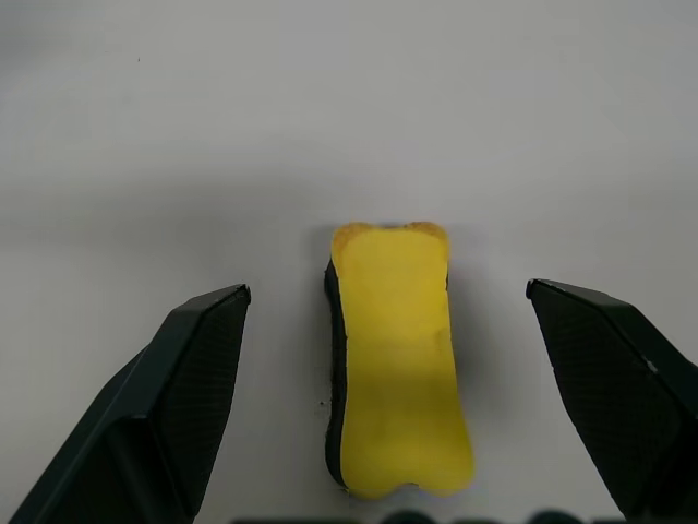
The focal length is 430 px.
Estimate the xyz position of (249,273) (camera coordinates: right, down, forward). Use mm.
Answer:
(-29, 4, 135)

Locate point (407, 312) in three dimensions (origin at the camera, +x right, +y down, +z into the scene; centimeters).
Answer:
(1.7, 1.3, 11.4)

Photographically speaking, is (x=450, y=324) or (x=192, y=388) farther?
(x=450, y=324)

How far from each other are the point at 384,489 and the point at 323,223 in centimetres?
8.1

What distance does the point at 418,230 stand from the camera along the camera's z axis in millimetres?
125

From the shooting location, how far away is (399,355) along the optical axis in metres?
0.109

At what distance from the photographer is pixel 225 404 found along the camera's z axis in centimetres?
8.5

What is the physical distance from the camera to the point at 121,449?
58 mm

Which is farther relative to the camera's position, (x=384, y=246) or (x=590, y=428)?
(x=384, y=246)

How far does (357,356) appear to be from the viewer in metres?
0.109

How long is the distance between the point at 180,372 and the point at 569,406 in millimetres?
75

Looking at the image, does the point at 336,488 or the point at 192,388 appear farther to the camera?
the point at 336,488

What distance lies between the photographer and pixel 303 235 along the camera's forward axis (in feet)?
0.465

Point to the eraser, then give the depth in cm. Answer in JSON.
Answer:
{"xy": [397, 360], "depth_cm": 10.9}

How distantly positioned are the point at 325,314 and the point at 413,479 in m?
0.052

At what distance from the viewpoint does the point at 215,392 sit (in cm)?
7.9

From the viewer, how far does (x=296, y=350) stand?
4.98 inches

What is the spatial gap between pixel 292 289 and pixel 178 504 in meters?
0.074
